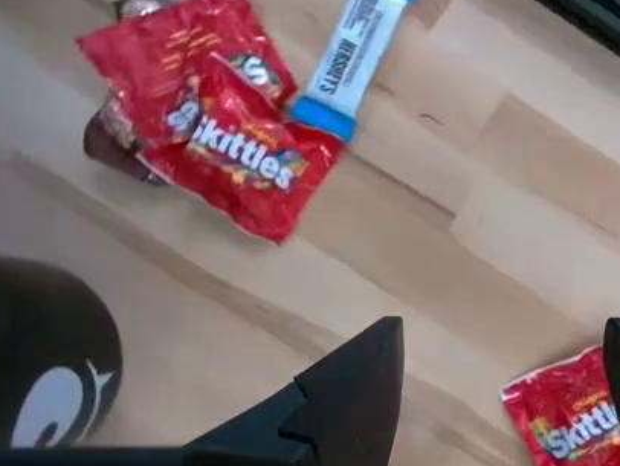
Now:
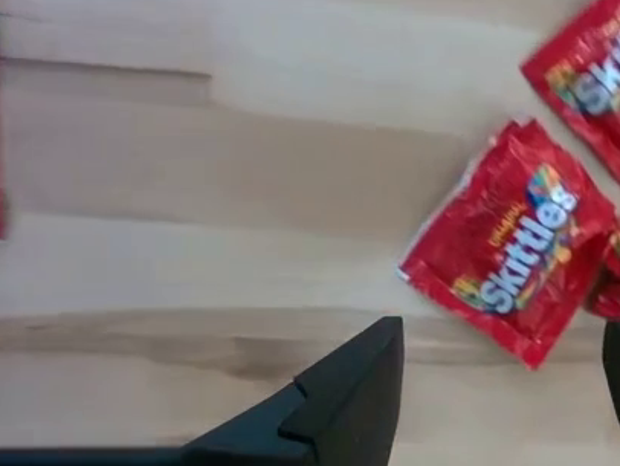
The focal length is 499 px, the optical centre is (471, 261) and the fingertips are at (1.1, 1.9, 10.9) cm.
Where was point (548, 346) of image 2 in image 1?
out of view
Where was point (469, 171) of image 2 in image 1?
[582, 353]
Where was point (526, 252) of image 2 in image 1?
[594, 425]
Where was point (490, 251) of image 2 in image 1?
[570, 411]
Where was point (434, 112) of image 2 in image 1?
[577, 304]
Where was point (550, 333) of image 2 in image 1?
out of view
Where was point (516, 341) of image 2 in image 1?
out of view
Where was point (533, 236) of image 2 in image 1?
[603, 417]
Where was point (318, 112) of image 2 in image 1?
[508, 268]
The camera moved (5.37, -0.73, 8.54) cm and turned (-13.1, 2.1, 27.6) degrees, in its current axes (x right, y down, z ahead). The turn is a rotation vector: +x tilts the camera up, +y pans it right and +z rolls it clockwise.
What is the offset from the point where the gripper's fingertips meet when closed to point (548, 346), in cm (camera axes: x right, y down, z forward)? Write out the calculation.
In image 1: out of view, so can't triangulate
Depth ~ 20.8 cm
Right of the camera = (x - centre x) * depth / focal length = (548 - 471) * 20.8 / 499 = 3.2 cm
Down from the camera = (y - centre y) * depth / focal length = (346 - 261) * 20.8 / 499 = 3.5 cm
From the fingertips = (right, down, depth) - fingertips = (3.2, 3.5, 20.8) - (1.1, 1.9, 10.9) = (2.1, 1.6, 9.9) cm
Between the fingers? no
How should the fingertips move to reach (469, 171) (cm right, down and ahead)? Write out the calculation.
In image 1: (582, 353)
Lens distortion: small
Corrected for the turn = (582, 353) rotated by (13.1, -2.1, -27.6) degrees = (566, 185)
Disparity in x = 566 - 469 = 97 px
Pixels from centre = 566 - 471 = 95 px
Depth = (focal length * move right - pixels from centre * move ahead) / disparity = (499 * 5.37 - 95 * 8.54) / 97 = (2679.63 - 811.3) / 97 = 1868.33 / 97 = 19.3 cm
Right of the camera = (x - centre x) * depth / focal length = (469 - 471) * 19.3 / 499 = -0.1 cm
Down from the camera = (y - centre y) * depth / focal length = (171 - 261) * 19.3 / 499 = -3.5 cm
From the fingertips = (right, down, depth) - fingertips = (-0.1, -3.5, 19.3) - (1.1, 1.9, 10.9) = (-1.2, -5.4, 8.4) cm
Between the fingers? no
